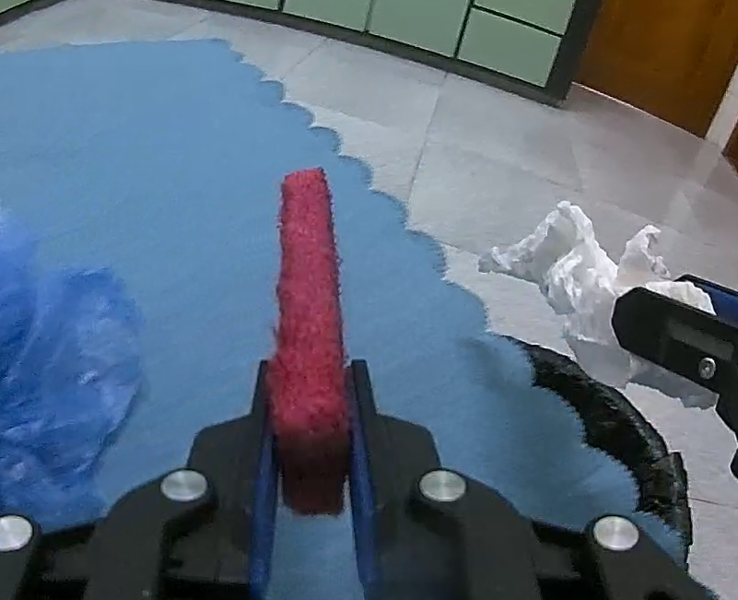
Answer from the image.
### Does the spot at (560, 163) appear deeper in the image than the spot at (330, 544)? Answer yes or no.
Yes

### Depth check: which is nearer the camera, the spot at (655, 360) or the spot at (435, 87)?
spot at (655, 360)

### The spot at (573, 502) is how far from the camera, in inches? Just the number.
7.9

